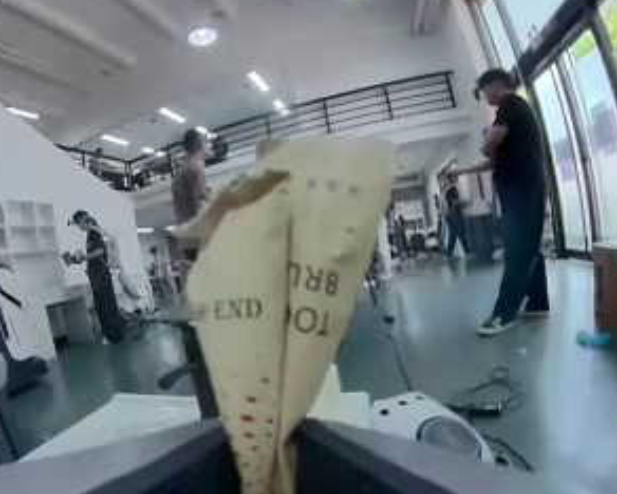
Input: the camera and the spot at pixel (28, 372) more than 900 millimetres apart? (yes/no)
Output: yes
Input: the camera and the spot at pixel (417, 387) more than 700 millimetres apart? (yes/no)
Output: yes
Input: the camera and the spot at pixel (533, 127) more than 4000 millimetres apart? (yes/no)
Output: no
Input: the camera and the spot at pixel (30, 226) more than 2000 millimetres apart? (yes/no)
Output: yes
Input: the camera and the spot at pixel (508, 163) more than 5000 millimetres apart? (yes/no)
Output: no
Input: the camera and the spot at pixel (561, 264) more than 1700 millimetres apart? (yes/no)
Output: yes
